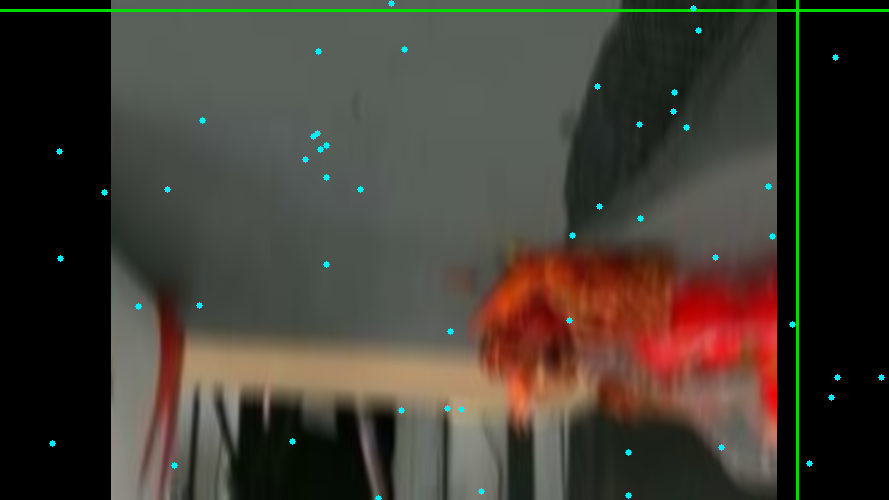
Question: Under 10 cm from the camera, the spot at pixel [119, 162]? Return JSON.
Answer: {"value": false}

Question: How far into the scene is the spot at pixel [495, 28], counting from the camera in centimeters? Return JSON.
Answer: {"value_cm": 20.1}

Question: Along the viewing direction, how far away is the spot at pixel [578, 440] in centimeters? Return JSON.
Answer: {"value_cm": 77.3}

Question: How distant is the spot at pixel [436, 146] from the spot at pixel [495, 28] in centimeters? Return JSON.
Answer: {"value_cm": 6.2}

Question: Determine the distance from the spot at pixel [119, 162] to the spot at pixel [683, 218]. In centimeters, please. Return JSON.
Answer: {"value_cm": 21.4}

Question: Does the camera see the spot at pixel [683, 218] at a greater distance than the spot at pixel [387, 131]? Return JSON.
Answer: {"value": true}

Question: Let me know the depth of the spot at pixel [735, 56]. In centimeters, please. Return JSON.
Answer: {"value_cm": 8.8}

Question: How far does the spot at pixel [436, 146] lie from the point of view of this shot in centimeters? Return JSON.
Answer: {"value_cm": 25.9}

